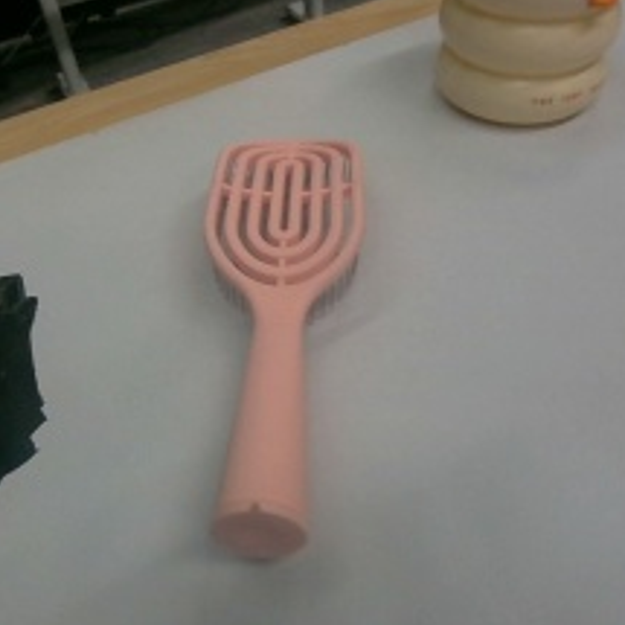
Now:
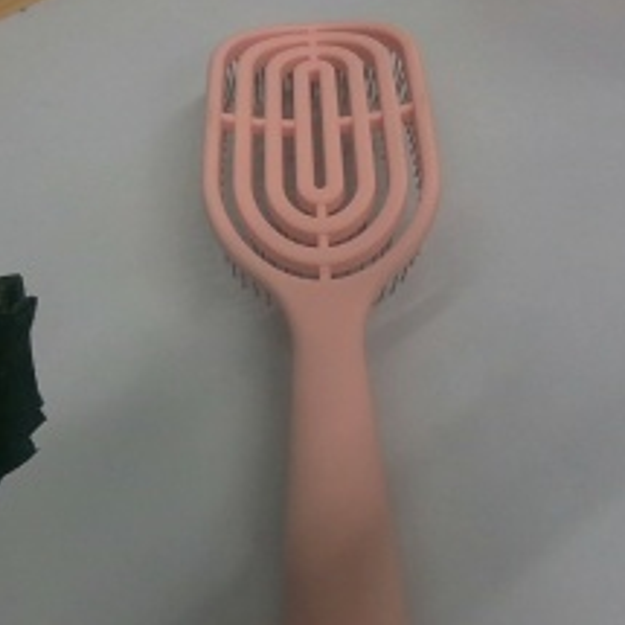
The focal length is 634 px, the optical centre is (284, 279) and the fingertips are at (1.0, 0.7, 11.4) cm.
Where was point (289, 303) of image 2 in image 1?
[254, 300]
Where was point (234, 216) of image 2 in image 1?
[223, 245]
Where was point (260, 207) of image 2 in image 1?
[241, 241]
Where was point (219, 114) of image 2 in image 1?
[220, 184]
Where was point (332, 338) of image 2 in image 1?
[281, 319]
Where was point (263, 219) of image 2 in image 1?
[243, 248]
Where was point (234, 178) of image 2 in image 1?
[225, 223]
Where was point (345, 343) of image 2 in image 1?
[289, 322]
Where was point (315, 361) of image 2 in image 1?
[266, 331]
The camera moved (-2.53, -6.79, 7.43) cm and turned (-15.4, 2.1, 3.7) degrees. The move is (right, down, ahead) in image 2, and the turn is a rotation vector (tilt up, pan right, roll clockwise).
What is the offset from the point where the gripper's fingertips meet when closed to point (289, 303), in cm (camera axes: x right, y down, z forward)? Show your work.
In image 1: (254, 300)
Lens distortion: small
With the camera's turn undone = (254, 300) rotated by (15.4, -2.1, -3.7) degrees = (225, 129)
Parallax in y = 129 - 303 = -174 px
Pixels from centre = 129 - 279 = -150 px
Depth = (focal length * move down - pixels from centre * move ahead) / parallax = (634 * (-6.79) - (-150) * 7.43) / (-174) = (-4304.86 - (-1114.5)) / (-174) = -3190.36 / (-174) = 18.3 cm
Right of the camera = (x - centre x) * depth / focal length = (289 - 284) * 18.3 / 634 = 0.1 cm
Down from the camera = (y - centre y) * depth / focal length = (303 - 279) * 18.3 / 634 = 0.7 cm
Offset = (right, down, depth) - fingertips = (0.1, 0.7, 18.3) - (1.0, 0.7, 11.4) = (-0.9, 0.0, 6.9) cm
Between the fingers? no
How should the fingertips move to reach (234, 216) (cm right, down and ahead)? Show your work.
In image 1: (223, 245)
Lens distortion: small
With the camera's turn undone = (223, 245) rotated by (15.4, -2.1, -3.7) degrees = (188, 72)
Parallax in y = 72 - 216 = -144 px
Pixels from centre = 72 - 279 = -207 px
Depth = (focal length * move down - pixels from centre * move ahead) / parallax = (634 * (-6.79) - (-207) * 7.43) / (-144) = (-4304.86 - (-1538.01)) / (-144) = -2766.85 / (-144) = 19.2 cm
Right of the camera = (x - centre x) * depth / focal length = (234 - 284) * 19.2 / 634 = -1.5 cm
Down from the camera = (y - centre y) * depth / focal length = (216 - 279) * 19.2 / 634 = -1.9 cm
Offset = (right, down, depth) - fingertips = (-1.5, -1.9, 19.2) - (1.0, 0.7, 11.4) = (-2.5, -2.6, 7.8) cm
Between the fingers? no
